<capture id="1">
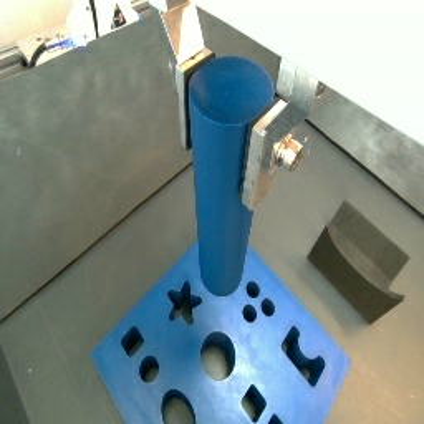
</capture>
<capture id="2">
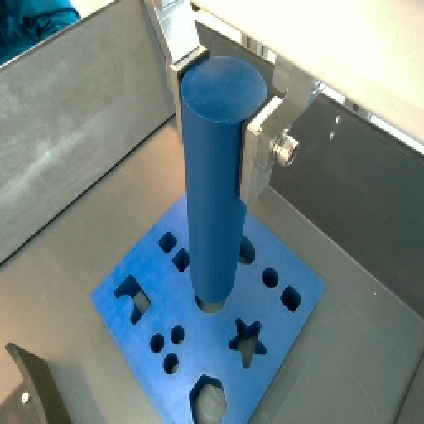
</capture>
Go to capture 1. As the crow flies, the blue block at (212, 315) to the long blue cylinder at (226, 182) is 233 mm.
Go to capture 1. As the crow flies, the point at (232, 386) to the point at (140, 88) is 376 mm.
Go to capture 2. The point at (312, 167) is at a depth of 400 mm.
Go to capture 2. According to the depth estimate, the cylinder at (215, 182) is 132 mm from the camera.
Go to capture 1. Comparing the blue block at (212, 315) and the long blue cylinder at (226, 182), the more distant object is the blue block.
